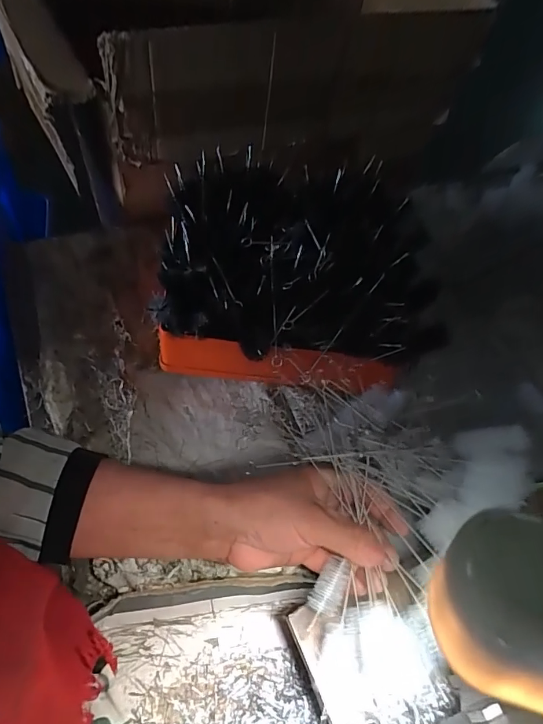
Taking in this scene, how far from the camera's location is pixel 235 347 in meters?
0.441

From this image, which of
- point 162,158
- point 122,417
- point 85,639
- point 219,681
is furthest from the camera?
point 162,158

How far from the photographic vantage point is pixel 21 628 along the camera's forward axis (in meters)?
0.198

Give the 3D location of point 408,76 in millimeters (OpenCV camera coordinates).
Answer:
(170, -355, 657)

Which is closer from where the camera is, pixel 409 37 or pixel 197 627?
pixel 197 627

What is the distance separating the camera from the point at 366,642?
285mm

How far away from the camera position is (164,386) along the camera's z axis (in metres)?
0.478

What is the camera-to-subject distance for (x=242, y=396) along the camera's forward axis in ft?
1.586

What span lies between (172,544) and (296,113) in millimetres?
513

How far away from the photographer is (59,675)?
226 millimetres

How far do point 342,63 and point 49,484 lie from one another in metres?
0.577

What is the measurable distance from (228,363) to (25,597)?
29.0 centimetres

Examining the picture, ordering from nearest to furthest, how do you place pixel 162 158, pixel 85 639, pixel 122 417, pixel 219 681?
1. pixel 85 639
2. pixel 219 681
3. pixel 122 417
4. pixel 162 158

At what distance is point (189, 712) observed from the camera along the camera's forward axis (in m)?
0.302

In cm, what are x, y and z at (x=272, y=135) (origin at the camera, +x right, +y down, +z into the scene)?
(-0.2, -26.6, 59.6)

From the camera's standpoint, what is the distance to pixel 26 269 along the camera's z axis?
521 millimetres

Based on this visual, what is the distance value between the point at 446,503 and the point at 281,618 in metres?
0.166

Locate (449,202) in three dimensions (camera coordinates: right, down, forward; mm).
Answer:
(248, -216, 706)

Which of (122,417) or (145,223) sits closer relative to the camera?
(122,417)

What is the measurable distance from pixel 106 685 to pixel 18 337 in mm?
379

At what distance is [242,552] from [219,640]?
0.377ft

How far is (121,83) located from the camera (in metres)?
0.527

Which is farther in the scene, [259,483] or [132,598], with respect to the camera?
[132,598]
